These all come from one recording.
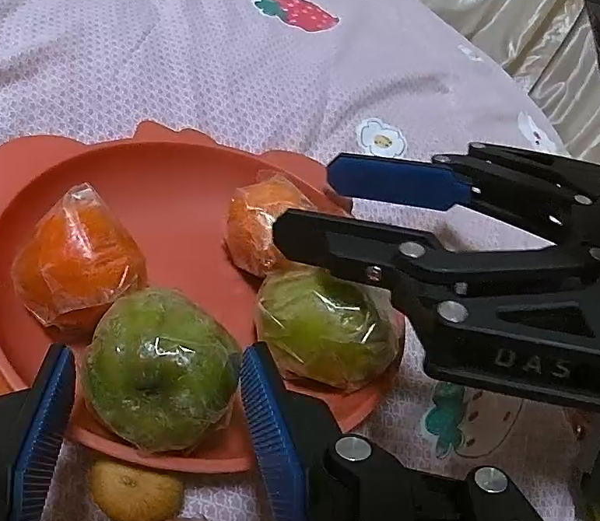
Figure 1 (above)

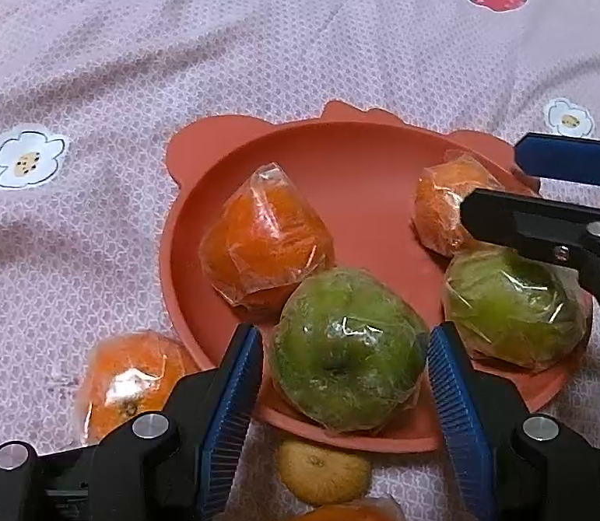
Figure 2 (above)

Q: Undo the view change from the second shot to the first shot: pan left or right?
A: Left
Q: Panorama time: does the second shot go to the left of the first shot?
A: Yes
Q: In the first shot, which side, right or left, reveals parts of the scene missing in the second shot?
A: Right
